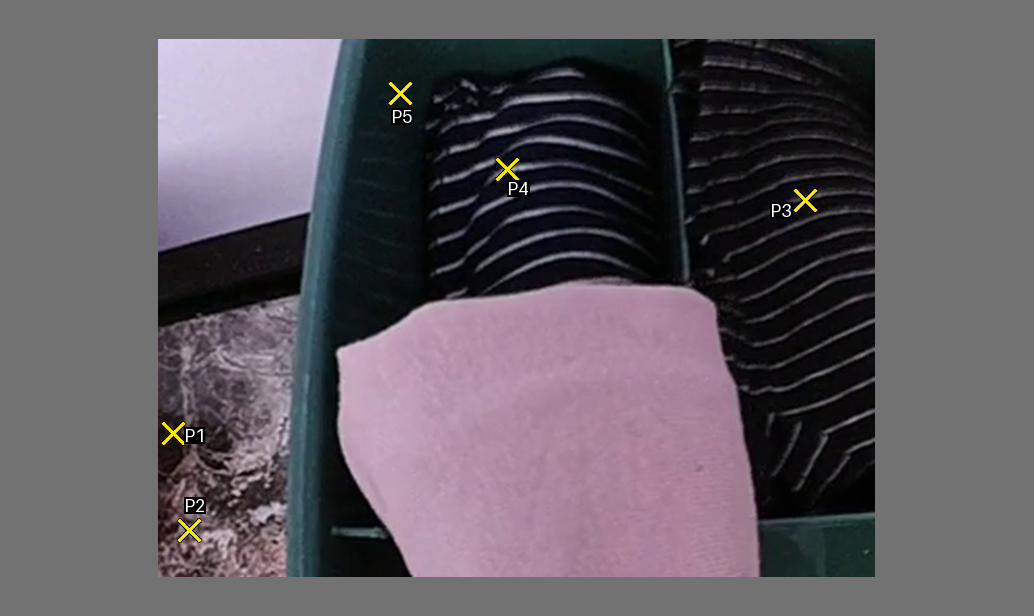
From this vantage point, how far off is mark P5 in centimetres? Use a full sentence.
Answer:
In camera coordinates, mark P5 has a depth of 14.4 cm.
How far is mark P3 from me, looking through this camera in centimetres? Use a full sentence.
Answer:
The distance between the camera and mark P3 comes out to 12.7 cm.
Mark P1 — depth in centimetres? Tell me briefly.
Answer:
Mark P1 lies at roughly 20.3 cm from the camera.
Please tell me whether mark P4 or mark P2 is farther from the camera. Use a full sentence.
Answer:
Depth comparison of mark P4 and mark P2: the farther is mark P2.
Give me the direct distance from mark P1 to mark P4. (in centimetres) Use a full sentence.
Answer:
The direct distance between mark P1 and mark P4 works out to 13.6 cm.
